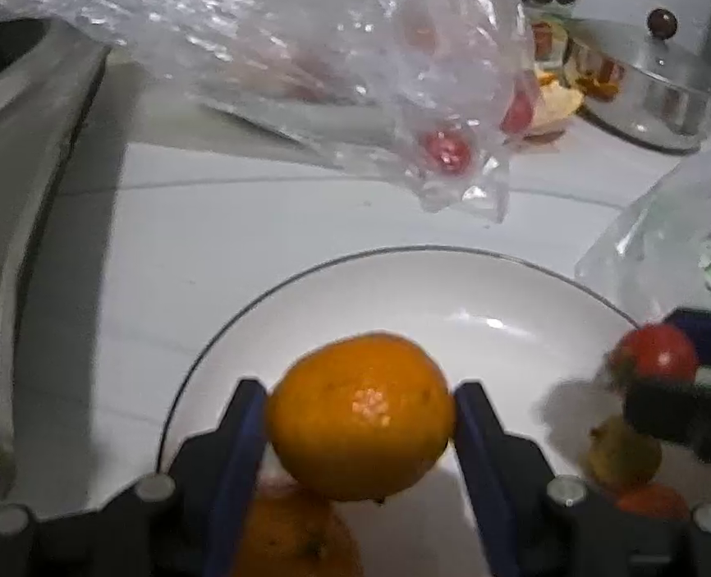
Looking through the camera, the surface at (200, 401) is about 143 millimetres away.
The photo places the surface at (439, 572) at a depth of 132 millimetres.
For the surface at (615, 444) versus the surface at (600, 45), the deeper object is the surface at (600, 45).
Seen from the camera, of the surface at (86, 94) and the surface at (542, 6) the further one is the surface at (542, 6).
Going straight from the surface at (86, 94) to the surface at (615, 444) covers 249 millimetres.
